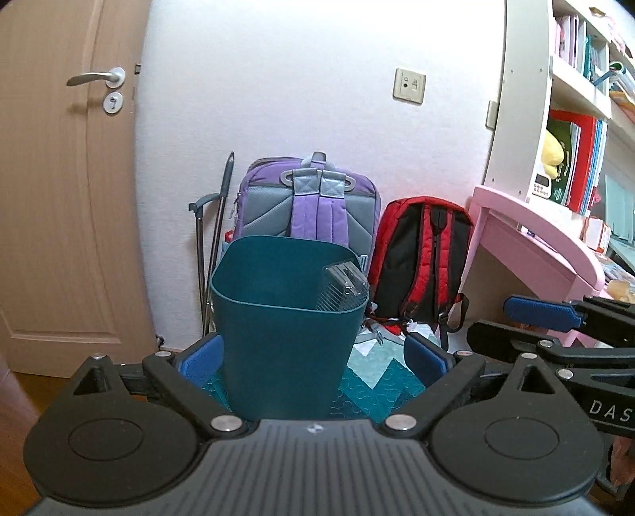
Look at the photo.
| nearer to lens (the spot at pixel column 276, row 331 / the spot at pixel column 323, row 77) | The spot at pixel column 276, row 331. |
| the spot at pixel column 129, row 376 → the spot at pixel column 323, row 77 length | 745 millimeters. |
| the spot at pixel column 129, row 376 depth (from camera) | 78 millimeters. |
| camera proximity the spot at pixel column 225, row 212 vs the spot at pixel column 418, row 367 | The spot at pixel column 418, row 367. |
